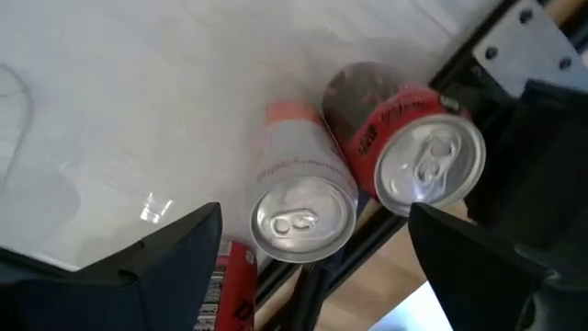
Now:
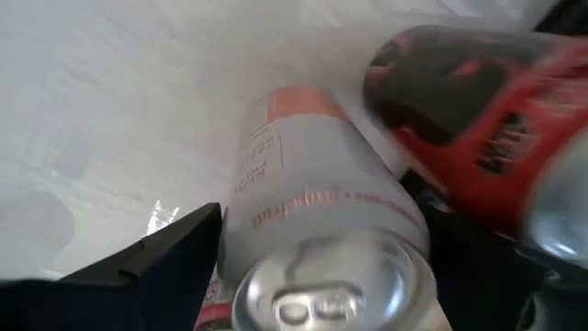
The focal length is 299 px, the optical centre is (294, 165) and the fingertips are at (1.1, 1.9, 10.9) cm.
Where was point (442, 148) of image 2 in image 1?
[347, 141]
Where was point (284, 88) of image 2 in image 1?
[277, 103]
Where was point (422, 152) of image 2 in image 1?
[340, 142]
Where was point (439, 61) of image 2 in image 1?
[360, 88]
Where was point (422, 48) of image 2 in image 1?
[354, 79]
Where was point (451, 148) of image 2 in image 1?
[350, 141]
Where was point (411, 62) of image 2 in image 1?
[346, 89]
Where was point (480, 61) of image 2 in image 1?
[371, 94]
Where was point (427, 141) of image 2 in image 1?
[342, 137]
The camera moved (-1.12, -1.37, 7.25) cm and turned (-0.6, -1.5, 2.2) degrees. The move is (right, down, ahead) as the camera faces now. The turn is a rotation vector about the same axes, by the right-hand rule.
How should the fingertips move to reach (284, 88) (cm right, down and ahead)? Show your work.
In image 1: (277, 103)
Lens distortion: small, but the parallax is too slight for a reliable depth
Depth ≈ 17.5 cm
Right of the camera = (x - centre x) · depth / focal length = (284 - 294) · 17.5 / 299 = -0.6 cm
Down from the camera = (y - centre y) · depth / focal length = (88 - 165) · 17.5 / 299 = -4.5 cm
From the fingertips = (right, down, depth) - fingertips = (-0.6, -4.5, 17.5) - (1.1, 1.9, 10.9) = (-1.7, -6.4, 6.6) cm
Between the fingers? no
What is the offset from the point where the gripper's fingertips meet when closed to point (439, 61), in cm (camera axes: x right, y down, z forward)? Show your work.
In image 1: (360, 88)
Lens distortion: small
Without the rotation = (360, 88) rotated by (0.6, 1.5, -2.2) degrees = (365, 82)
Parallax in x = 365 - 439 = -74 px
Pixels from centre = 365 - 294 = 71 px
Depth = (focal length · move right - pixels from centre · move ahead) / parallax = (299 · (-1.12) - 71 · 7.25) / (-74) = (-334.88 - 514.75) / (-74) = -849.63 / (-74) = 11.5 cm
Right of the camera = (x - centre x) · depth / focal length = (439 - 294) · 11.5 / 299 = 5.6 cm
Down from the camera = (y - centre y) · depth / focal length = (61 - 165) · 11.5 / 299 = -4.0 cm
From the fingertips = (right, down, depth) - fingertips = (5.6, -4.0, 11.5) - (1.1, 1.9, 10.9) = (4.5, -5.9, 0.6) cm
Between the fingers? no
